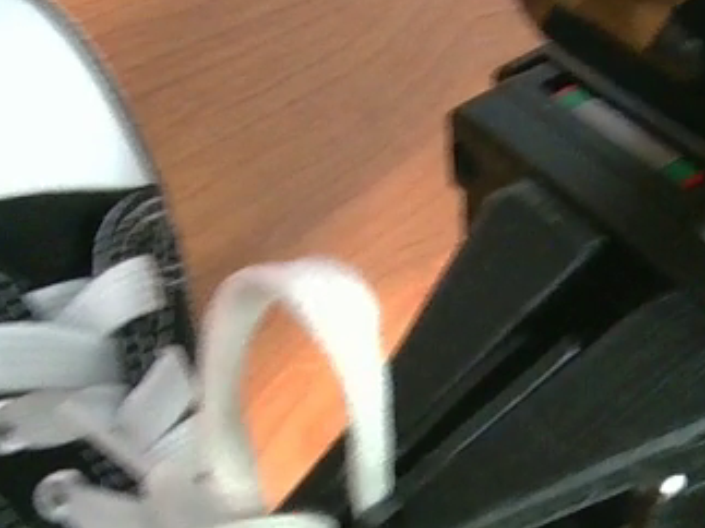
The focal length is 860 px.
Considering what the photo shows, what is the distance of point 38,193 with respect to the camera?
16.0 cm

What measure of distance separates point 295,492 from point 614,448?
45 mm

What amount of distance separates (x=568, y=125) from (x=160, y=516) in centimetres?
9.3

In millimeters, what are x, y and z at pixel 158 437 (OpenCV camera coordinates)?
(-34, 31, 149)

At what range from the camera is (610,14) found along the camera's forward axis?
0.306 feet

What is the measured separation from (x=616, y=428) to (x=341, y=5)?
0.718 feet

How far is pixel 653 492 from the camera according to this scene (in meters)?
0.118

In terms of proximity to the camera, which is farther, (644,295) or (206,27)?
(206,27)

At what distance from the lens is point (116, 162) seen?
0.173 meters

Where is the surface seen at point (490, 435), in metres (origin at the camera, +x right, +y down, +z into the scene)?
(0.018, 0.023, 0.113)

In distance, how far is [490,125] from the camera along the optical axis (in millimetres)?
140

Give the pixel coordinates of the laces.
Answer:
(68, 341)

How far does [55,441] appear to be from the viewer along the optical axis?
0.149 m

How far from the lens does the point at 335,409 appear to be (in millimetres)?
243

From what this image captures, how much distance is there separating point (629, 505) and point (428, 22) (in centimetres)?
23.5

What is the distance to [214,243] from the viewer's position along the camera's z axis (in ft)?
0.767

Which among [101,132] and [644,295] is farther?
[101,132]
